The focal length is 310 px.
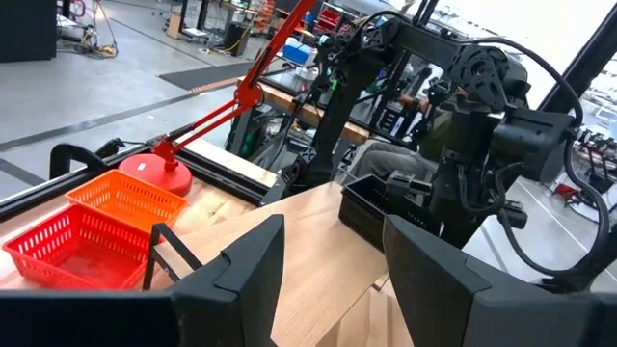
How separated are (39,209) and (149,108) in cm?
275.3

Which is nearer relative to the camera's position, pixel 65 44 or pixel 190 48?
pixel 65 44

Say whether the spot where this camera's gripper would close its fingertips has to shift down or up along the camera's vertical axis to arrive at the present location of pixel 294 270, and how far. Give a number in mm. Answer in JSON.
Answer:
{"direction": "down", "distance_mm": 104}

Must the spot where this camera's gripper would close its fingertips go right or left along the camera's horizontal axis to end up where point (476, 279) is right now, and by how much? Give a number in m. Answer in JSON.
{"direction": "right", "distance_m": 0.024}

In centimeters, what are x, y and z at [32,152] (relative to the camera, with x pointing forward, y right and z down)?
(186.5, -168.1, -14.0)

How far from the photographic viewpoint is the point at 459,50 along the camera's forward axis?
446 millimetres

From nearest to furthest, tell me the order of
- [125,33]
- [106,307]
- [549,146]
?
[106,307] → [549,146] → [125,33]

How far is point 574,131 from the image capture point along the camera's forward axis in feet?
1.151

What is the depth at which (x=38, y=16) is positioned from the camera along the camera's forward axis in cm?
275.5

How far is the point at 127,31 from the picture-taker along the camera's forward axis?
467.9 cm

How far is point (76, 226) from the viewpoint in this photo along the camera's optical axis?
1.574ft

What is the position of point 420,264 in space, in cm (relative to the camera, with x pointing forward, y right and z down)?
(7.9, 2.8, 2.2)

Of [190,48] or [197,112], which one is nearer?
[197,112]

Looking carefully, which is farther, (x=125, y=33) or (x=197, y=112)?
(x=125, y=33)

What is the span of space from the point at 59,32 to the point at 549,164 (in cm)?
465.5

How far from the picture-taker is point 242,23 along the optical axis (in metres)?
5.794

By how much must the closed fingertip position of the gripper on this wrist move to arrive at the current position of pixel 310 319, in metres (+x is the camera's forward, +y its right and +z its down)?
(0.237, -0.010, 0.141)

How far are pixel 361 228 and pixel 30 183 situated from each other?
1.950m

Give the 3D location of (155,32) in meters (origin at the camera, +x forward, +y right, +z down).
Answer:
(5.261, -2.630, -2.443)

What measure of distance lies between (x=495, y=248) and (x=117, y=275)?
11.192 feet

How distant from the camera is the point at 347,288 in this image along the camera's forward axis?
420 millimetres

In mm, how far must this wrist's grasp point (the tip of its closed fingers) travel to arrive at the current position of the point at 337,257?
374

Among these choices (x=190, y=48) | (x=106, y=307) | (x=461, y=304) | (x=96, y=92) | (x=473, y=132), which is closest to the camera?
(x=106, y=307)

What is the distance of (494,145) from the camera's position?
401 mm

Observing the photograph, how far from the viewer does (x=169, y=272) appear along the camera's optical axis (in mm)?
338

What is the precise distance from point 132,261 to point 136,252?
0.058 ft

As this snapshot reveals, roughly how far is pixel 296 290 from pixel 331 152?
35.4 centimetres
